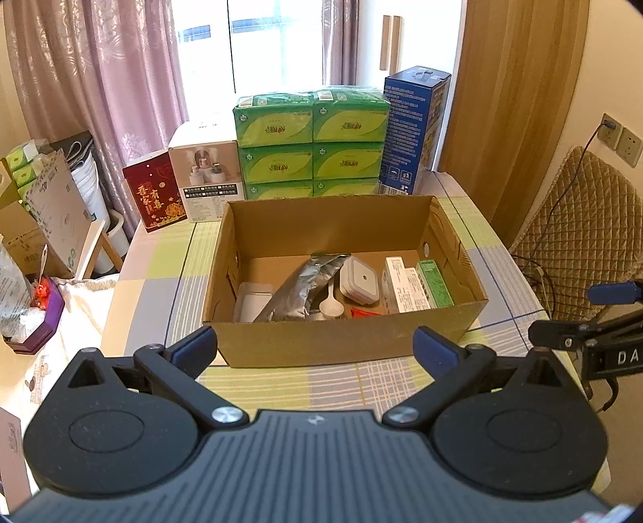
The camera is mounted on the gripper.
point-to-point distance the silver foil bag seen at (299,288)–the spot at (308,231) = 13 cm
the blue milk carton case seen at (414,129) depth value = 49 cm
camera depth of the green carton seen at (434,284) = 42 cm
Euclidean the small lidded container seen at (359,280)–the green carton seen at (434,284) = 12 cm
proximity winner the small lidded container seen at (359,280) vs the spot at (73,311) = the small lidded container seen at (359,280)
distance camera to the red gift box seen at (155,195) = 52 cm
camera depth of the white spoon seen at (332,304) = 43 cm
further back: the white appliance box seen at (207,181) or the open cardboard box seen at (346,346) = the white appliance box
